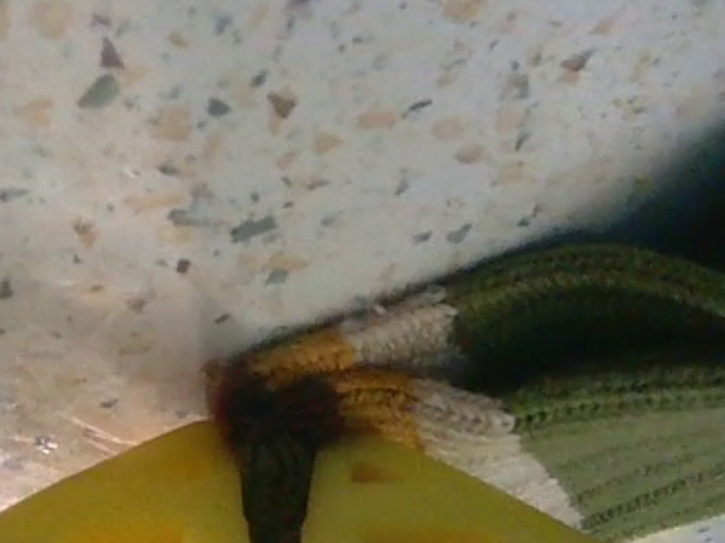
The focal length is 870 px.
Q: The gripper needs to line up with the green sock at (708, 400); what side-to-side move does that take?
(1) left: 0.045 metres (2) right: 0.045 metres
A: 2
